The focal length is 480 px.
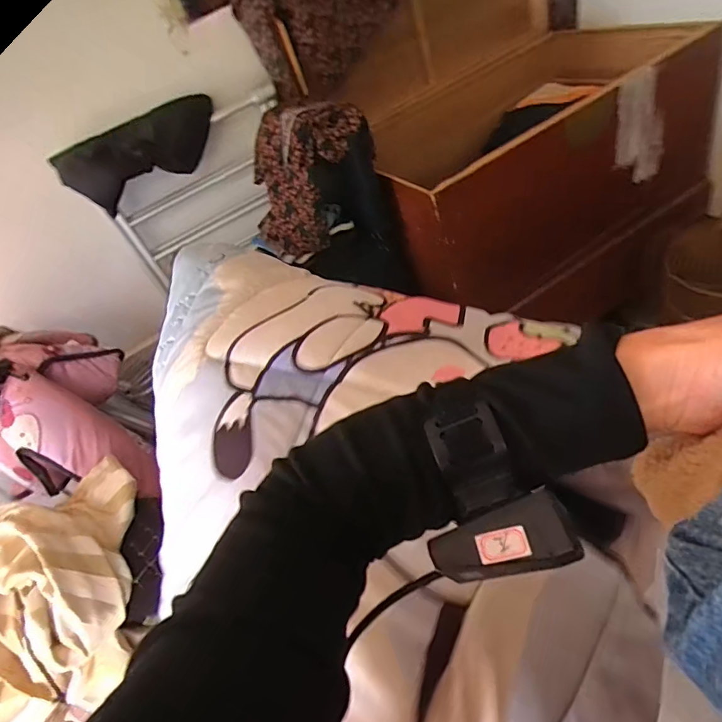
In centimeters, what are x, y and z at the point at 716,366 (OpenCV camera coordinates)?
(16.1, 0.3, 21.8)

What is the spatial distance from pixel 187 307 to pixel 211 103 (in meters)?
1.060

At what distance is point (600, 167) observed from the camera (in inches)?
53.76

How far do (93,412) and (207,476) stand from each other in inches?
28.50

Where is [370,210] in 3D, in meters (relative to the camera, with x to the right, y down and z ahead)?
(0.027, -0.413, 1.320)

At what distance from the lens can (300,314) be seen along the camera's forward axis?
1.908 ft

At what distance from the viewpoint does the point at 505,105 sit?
1.868 metres

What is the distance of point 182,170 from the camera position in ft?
4.706

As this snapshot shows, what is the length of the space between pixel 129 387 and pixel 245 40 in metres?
1.099

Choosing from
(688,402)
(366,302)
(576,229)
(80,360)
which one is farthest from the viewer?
(576,229)

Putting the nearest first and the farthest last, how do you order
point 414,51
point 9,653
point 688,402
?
point 688,402
point 9,653
point 414,51

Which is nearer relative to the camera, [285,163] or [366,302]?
[366,302]

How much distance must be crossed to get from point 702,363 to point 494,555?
0.440 ft

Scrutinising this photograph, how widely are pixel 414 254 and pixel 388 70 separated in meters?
0.723

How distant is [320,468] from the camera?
0.269 meters

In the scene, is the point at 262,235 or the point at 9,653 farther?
the point at 262,235

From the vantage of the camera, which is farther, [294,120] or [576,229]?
[576,229]

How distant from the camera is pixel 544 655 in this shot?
39.5cm

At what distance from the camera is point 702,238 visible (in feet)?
4.612

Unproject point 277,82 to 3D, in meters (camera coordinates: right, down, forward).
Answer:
(-0.256, -0.855, 1.479)

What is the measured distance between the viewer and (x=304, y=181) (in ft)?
4.036

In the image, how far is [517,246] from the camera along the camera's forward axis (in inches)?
53.45

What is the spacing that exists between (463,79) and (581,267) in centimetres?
83.8
